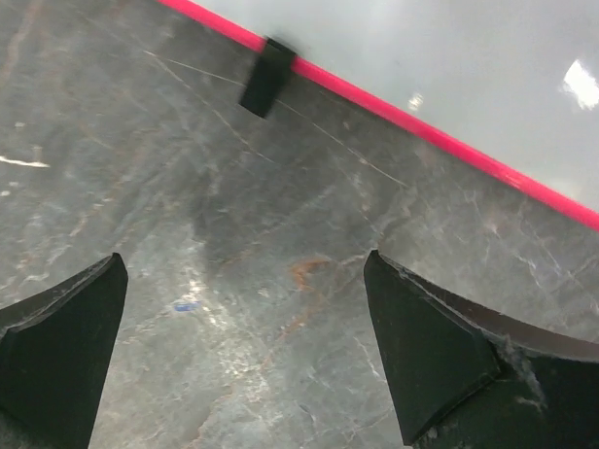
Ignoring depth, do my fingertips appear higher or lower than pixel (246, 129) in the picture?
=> Lower.
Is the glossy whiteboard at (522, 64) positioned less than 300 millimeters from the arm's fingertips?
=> Yes.
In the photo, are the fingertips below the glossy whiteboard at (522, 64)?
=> Yes.
